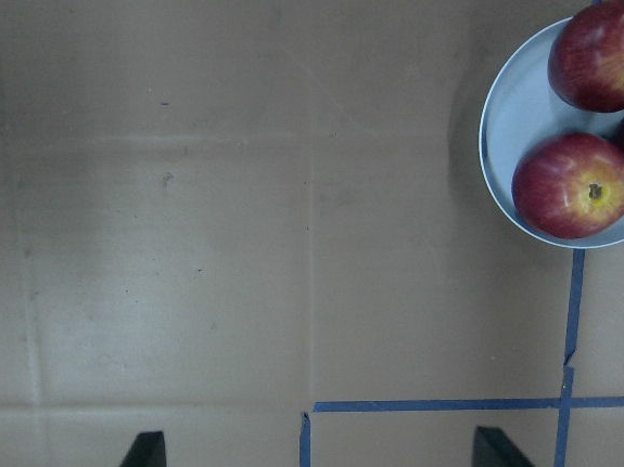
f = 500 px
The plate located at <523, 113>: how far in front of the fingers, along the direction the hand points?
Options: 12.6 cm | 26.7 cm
26.7 cm
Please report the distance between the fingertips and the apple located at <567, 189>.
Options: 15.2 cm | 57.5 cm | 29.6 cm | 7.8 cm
29.6 cm
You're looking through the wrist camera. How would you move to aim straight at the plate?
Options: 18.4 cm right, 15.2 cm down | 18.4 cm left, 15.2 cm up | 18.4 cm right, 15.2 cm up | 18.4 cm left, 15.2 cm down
18.4 cm right, 15.2 cm up
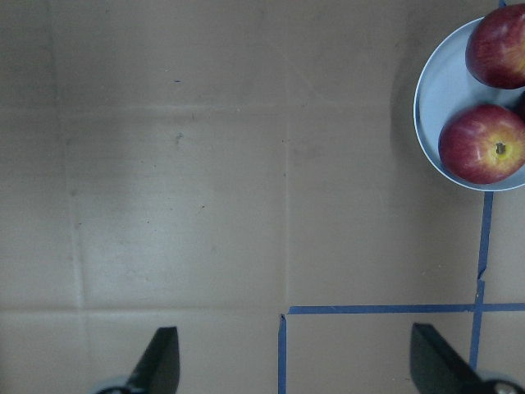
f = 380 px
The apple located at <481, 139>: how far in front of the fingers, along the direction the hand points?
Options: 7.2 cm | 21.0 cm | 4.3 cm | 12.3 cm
21.0 cm
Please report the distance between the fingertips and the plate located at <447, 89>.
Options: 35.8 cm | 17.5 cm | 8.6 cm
35.8 cm
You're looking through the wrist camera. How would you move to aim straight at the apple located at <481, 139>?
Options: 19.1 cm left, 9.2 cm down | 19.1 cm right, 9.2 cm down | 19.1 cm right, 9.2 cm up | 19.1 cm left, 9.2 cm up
19.1 cm right, 9.2 cm up
